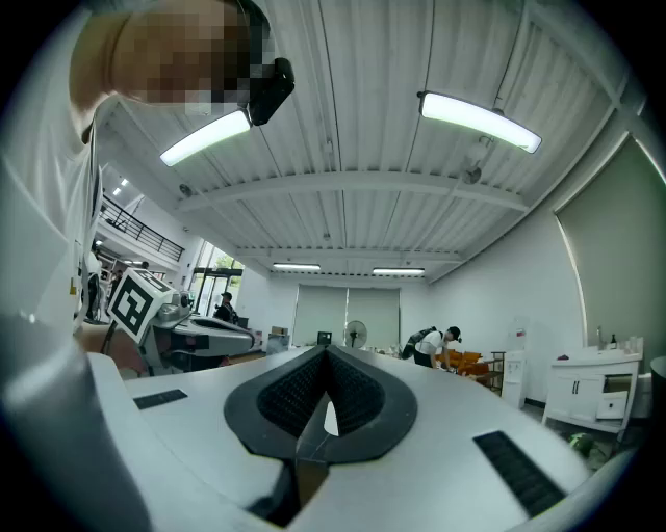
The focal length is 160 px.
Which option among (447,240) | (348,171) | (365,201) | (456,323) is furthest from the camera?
(456,323)

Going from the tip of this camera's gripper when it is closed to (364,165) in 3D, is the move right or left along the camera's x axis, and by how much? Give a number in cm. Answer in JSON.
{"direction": "right", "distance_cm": 35.6}

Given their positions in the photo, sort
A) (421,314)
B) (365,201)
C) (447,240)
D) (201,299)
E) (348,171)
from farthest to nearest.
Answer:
(201,299) > (421,314) > (447,240) > (365,201) > (348,171)

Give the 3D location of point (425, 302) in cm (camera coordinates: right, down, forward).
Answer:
(295.0, 115.3, 451.4)

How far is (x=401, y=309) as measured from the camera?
180.17 inches

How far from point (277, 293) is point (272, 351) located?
1.880 m

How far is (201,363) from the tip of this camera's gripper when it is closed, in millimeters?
169

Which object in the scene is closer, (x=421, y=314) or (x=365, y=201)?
(x=365, y=201)

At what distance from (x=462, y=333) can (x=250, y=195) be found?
483.0 centimetres

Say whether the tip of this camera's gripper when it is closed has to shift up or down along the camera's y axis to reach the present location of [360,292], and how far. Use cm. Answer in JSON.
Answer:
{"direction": "down", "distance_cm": 78.1}

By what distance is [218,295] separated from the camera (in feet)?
18.002

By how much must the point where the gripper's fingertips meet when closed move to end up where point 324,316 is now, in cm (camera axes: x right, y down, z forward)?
(-24.9, 150.5, 467.5)

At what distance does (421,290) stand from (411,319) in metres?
1.014

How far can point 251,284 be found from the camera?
5.291m

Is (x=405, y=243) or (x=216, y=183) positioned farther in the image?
(x=405, y=243)

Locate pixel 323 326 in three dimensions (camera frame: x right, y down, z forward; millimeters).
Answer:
(-285, 1861, 4673)

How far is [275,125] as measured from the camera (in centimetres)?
112.4

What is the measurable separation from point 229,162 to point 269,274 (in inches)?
164.78

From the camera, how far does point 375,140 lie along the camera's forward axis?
1.239 meters

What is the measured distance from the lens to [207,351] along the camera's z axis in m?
0.142

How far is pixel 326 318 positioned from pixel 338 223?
320.8 cm

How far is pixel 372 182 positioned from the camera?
150.7 centimetres

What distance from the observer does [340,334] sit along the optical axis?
14.948 feet

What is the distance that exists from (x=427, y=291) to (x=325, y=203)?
4.396m

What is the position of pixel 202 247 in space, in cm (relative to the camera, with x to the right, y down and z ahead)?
(-613.6, -89.8, 616.0)

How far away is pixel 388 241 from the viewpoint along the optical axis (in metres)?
2.956

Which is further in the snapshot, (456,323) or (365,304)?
(365,304)
